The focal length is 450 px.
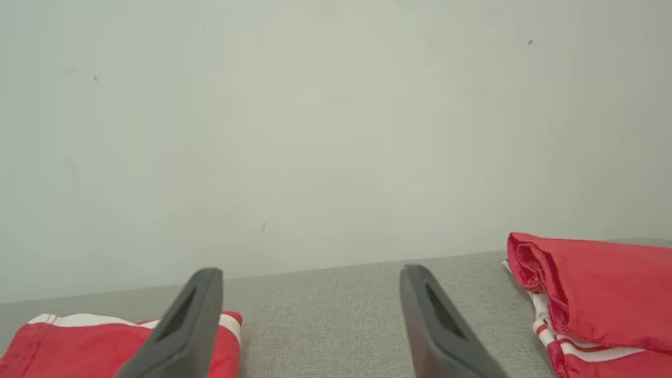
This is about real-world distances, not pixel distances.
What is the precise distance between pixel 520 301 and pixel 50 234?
2.264 ft

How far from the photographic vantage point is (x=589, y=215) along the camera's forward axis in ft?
2.091

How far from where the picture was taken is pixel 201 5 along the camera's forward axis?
0.606 meters

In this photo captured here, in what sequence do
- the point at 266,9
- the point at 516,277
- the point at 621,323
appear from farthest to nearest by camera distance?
the point at 266,9 → the point at 516,277 → the point at 621,323

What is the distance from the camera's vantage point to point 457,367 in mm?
75

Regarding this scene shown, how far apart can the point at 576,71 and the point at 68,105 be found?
0.687 metres

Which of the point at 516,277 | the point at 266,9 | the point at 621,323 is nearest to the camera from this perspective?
the point at 621,323

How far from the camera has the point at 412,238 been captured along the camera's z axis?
65.8 cm

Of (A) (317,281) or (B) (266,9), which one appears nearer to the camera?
(A) (317,281)

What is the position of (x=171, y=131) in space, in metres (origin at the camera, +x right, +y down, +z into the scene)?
(-0.232, -0.080, 0.641)

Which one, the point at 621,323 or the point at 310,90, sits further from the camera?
the point at 310,90

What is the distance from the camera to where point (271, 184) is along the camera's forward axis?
651 millimetres

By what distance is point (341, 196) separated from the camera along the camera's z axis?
2.131ft

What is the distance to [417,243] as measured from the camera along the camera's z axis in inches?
25.94

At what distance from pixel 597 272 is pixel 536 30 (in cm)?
37.4

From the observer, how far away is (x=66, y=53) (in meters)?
0.626

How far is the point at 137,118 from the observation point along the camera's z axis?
640mm

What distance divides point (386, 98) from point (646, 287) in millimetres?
395

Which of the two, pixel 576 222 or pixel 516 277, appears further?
pixel 576 222

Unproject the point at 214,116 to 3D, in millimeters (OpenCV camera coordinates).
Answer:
(-168, -98, 635)

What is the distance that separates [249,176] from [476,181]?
322 mm

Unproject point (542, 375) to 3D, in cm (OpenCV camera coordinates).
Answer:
(13.5, 12.0, 27.3)

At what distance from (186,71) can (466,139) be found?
387 millimetres
